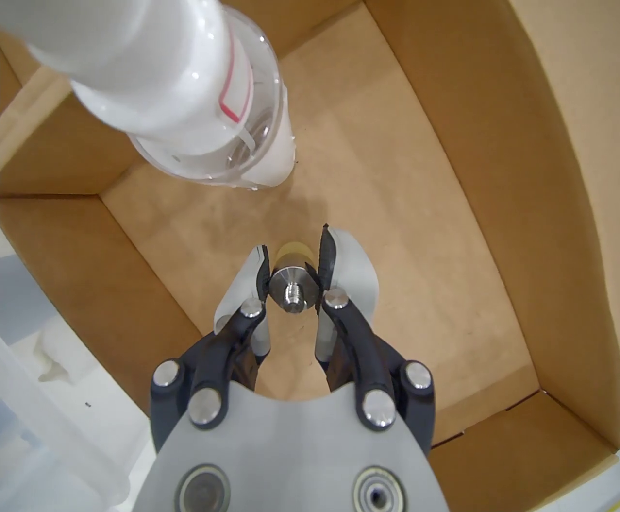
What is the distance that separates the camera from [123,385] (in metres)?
0.105

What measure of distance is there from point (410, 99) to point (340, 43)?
5.2 centimetres

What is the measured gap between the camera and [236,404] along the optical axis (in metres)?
0.059

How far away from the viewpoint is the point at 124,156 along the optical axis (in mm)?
125

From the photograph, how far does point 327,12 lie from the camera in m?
0.114

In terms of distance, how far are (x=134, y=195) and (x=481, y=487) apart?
319 mm

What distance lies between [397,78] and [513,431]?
0.270 m

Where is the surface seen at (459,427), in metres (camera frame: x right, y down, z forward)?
(0.127, 0.146, 0.194)

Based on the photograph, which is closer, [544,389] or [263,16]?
[263,16]

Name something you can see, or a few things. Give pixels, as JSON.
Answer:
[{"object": "white bottle", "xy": [192, 96]}]

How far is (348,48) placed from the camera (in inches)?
4.90

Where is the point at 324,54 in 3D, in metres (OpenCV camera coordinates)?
(0.008, -0.117, 0.125)

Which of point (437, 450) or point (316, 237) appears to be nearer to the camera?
point (316, 237)

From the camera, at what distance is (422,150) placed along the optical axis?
0.139 metres

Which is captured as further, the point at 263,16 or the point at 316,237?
the point at 316,237

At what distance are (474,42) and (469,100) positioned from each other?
0.083ft

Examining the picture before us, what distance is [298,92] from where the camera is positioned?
13.1 cm

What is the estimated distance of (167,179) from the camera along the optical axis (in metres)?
0.142
